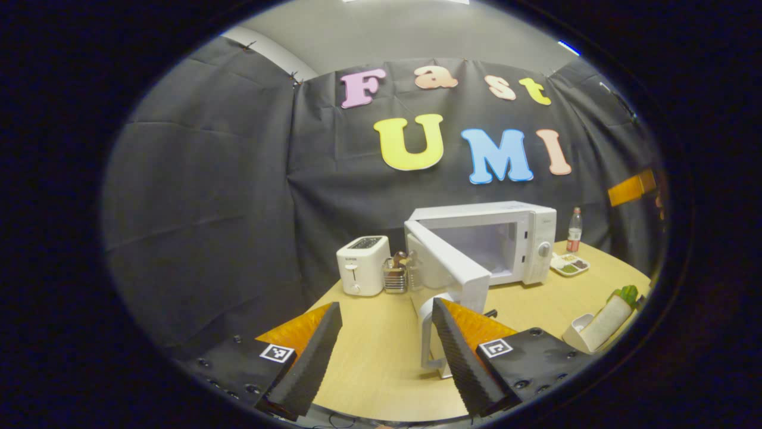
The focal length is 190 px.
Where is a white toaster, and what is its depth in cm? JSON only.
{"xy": [361, 257], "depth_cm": 57.0}
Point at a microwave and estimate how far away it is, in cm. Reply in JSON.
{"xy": [498, 243], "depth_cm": 59.9}
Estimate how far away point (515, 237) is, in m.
0.449
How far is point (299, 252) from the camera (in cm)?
99.5
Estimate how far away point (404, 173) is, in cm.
89.0
